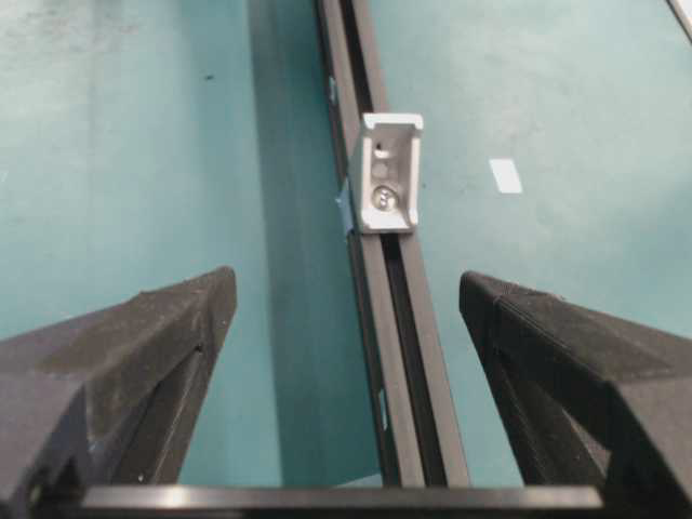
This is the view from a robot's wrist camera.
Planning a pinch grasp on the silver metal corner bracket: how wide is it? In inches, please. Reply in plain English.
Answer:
0.9 inches
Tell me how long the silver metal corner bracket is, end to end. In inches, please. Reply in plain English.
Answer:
Approximately 1.5 inches.
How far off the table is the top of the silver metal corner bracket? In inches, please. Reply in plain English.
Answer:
It reaches 2.5 inches.
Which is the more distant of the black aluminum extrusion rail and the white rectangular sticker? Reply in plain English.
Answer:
My answer is the white rectangular sticker.
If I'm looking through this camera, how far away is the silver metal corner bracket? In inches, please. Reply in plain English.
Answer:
Approximately 9.0 inches.
